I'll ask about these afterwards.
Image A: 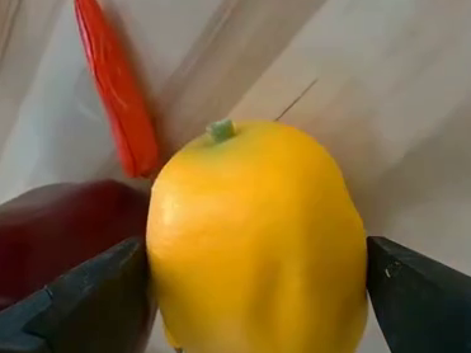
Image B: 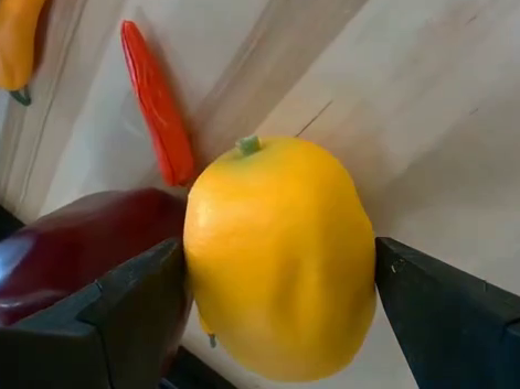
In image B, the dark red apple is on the left.
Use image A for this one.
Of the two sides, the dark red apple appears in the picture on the left.
